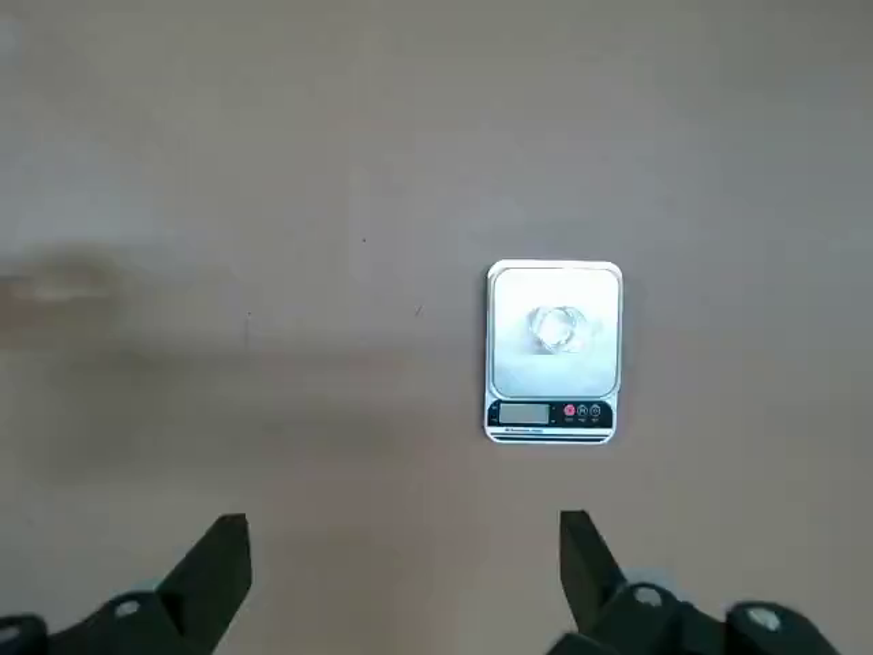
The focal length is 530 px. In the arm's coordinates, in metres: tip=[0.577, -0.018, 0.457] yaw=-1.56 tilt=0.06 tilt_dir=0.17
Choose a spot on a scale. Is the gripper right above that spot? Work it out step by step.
Scale: at (553, 411)
Spot straight below the gripper: (436, 354)
Error right in the image ≈ 0.129 m
Error up in the image ≈ -0.061 m
Image right, in the arm's axes = (cos(yaw), sin(yaw)) = (cos(-1.56), sin(-1.56)) = (0.011, -1.000)
Image up, in the arm's axes = (-sin(yaw), cos(yaw)) = (1.000, 0.011)
Move = error right * image right + error up * image up = 0.129 * (0.011, -1.000) + (-0.061) * (1.000, 0.011) = (-0.060, -0.130) m
Goal = tip + move = (0.577, -0.018) + (-0.060, -0.130) = (0.517, -0.148) m
Distance to move = sqrt((-0.060)^2 + (-0.130)^2) = 0.143 m
Lined up (within 0.02 m)? 0.143 >= 0.02, so no
